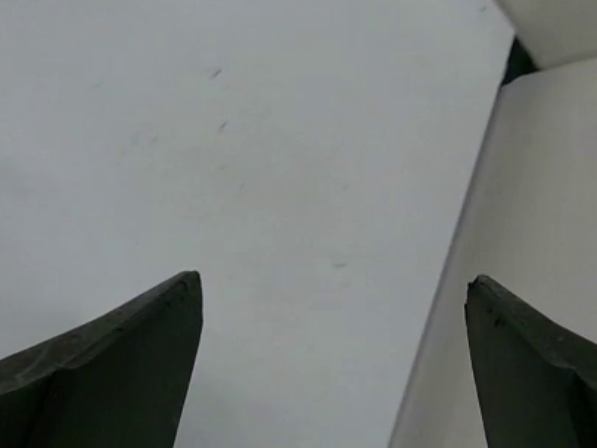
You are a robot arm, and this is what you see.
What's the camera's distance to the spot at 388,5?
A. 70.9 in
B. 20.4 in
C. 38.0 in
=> B. 20.4 in
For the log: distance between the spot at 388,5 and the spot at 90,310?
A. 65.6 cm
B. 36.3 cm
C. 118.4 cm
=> B. 36.3 cm
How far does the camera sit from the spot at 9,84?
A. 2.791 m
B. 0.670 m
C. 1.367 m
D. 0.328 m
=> D. 0.328 m
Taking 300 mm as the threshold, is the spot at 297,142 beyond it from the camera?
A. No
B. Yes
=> B. Yes
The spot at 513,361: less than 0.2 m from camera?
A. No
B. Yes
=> B. Yes
